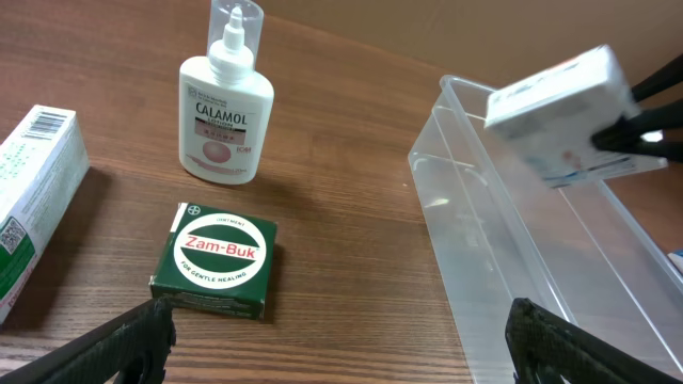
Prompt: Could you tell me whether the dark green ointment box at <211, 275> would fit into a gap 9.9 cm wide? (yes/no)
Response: yes

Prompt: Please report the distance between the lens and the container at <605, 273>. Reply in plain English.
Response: Somewhere near 27.4 cm.

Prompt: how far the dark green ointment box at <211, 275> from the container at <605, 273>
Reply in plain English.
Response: Approximately 29.7 cm.

